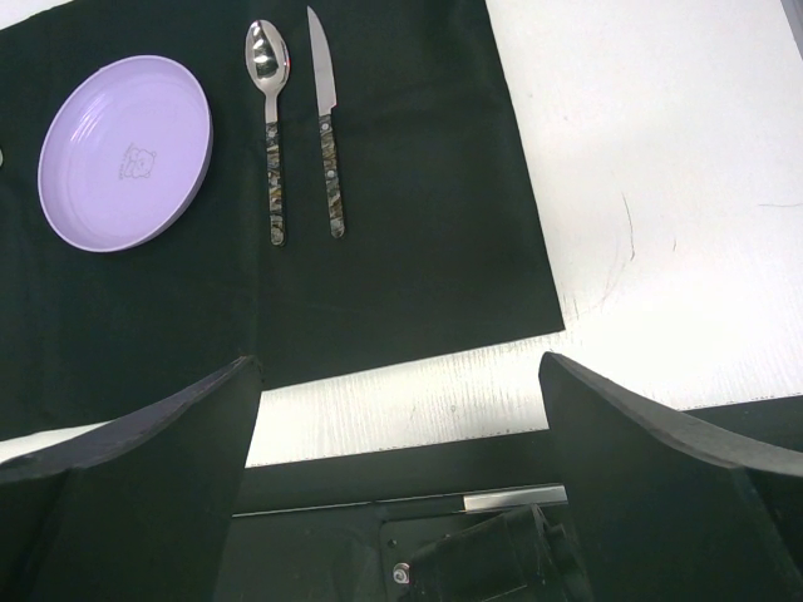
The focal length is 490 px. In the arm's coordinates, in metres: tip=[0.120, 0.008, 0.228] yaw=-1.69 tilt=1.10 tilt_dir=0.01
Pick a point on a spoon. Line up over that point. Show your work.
Spoon: at (266, 49)
Going straight down, the gripper lands at: (480, 389)
Error right in the image ≈ -0.176 m
Error up in the image ≈ 0.303 m
Image right, in the arm's axes = (cos(yaw), sin(yaw)) = (cos(-1.69), sin(-1.69)) = (-0.119, -0.993)
Image up, in the arm's axes = (-sin(yaw), cos(yaw)) = (0.993, -0.119)
Move = error right * image right + error up * image up = -0.176 * (-0.119, -0.993) + 0.303 * (0.993, -0.119) = (0.322, 0.139) m
Goal = tip + move = (0.120, 0.008) + (0.322, 0.139) = (0.442, 0.147) m
Length of the move = sqrt(0.322^2 + 0.139^2) = 0.351 m
Lined up before the move (within 0.02 m)? 0.351 >= 0.02, so no
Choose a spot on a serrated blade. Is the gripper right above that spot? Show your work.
Serrated blade: at (321, 59)
Going straight down, the gripper lands at: (480, 389)
Error right in the image ≈ -0.130 m
Error up in the image ≈ 0.296 m
Image right, in the arm's axes = (cos(yaw), sin(yaw)) = (cos(-1.69), sin(-1.69)) = (-0.119, -0.993)
Image up, in the arm's axes = (-sin(yaw), cos(yaw)) = (0.993, -0.119)
Move = error right * image right + error up * image up = -0.130 * (-0.119, -0.993) + 0.296 * (0.993, -0.119) = (0.309, 0.094) m
Goal = tip + move = (0.120, 0.008) + (0.309, 0.094) = (0.429, 0.102) m
Length of the move = sqrt(0.309^2 + 0.094^2) = 0.323 m
Lined up (within 0.02 m)? 0.323 >= 0.02, so no
